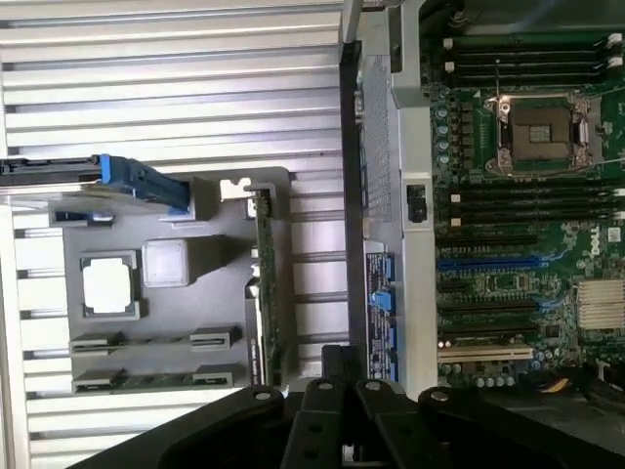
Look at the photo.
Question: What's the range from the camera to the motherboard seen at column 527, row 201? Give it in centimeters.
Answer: 34.9 cm

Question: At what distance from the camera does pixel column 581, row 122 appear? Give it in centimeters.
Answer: 34.3 cm

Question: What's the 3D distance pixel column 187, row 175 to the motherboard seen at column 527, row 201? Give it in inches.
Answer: 12.5 in

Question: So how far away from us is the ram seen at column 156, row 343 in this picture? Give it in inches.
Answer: 14.0 in

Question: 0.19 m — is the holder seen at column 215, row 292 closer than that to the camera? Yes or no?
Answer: No

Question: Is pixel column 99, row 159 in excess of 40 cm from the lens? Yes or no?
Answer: No

